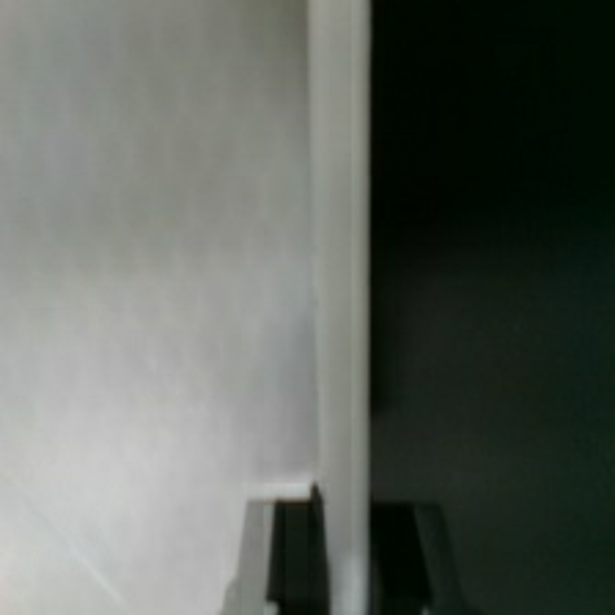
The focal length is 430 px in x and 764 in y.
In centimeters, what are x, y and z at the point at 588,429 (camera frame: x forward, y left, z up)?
(12.1, -7.7, -2.0)

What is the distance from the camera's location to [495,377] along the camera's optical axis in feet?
0.38

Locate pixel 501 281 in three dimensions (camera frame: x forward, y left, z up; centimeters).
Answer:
(11.1, -4.8, 0.3)

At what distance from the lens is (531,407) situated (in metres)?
0.12

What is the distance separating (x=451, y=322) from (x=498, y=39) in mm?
40

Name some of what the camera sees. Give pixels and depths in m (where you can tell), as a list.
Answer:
- black table (495, 275): 0.111 m
- thin white rim wall (339, 248)

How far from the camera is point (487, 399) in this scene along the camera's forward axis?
118mm

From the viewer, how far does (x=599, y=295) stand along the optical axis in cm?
11.3

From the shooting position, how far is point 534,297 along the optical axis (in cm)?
11.2

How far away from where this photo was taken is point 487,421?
0.12m

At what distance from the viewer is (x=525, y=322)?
11.4 centimetres

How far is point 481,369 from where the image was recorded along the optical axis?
0.381 feet
